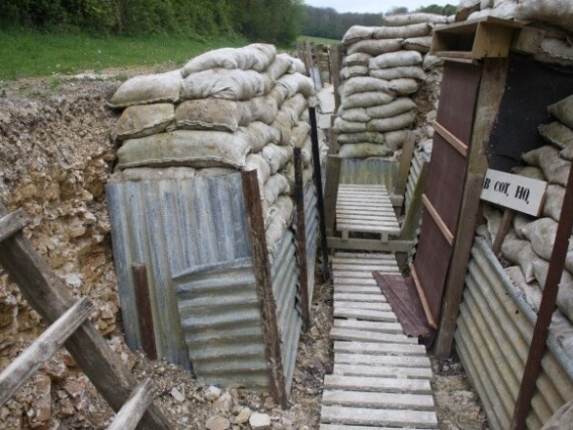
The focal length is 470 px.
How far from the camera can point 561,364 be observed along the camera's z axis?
2.53 m

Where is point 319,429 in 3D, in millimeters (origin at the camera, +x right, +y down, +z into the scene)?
(246, 1595, 3517)

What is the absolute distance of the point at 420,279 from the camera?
5.32 metres

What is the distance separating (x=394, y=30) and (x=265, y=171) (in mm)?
6659

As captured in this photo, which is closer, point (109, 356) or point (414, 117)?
point (109, 356)

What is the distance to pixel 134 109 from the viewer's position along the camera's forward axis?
357cm

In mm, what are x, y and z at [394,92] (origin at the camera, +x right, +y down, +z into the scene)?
(2074, -2349, 9082)

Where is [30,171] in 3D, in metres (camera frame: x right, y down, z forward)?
(-1.53, -0.26, 2.79)

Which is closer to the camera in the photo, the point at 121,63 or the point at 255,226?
the point at 255,226

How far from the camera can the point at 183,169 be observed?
11.1 ft

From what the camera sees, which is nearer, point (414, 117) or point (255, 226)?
point (255, 226)

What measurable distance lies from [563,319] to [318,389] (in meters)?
2.08

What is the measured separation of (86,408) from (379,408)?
7.13ft

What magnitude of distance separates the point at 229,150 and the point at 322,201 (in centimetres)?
284

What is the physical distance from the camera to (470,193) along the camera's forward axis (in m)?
3.90

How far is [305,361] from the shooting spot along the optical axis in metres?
4.45

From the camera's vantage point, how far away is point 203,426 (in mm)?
3232

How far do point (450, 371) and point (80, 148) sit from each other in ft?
11.9

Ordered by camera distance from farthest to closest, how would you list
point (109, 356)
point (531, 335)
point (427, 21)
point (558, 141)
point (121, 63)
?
point (427, 21), point (121, 63), point (558, 141), point (531, 335), point (109, 356)

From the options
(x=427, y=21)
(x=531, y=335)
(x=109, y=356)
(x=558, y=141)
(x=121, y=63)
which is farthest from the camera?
(x=427, y=21)

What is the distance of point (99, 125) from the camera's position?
3556 mm

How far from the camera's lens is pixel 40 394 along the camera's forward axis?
2542 millimetres

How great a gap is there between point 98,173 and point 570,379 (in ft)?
10.4
